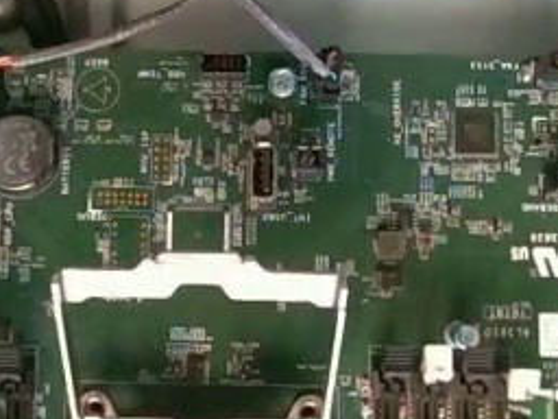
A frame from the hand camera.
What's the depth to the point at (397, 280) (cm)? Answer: 23.0
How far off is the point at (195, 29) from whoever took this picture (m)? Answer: 0.250
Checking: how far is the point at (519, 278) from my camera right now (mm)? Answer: 233
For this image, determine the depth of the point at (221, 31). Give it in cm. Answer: 25.0
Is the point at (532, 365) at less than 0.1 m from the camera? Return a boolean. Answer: false
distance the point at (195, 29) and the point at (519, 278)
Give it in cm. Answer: 11.4
